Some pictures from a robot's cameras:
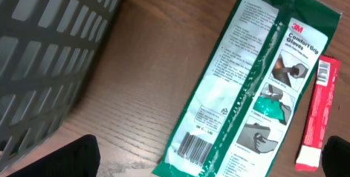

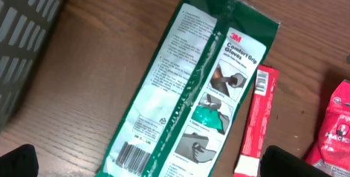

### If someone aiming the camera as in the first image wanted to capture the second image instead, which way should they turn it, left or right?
Right

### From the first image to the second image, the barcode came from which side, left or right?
Right

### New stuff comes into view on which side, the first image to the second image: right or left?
Right

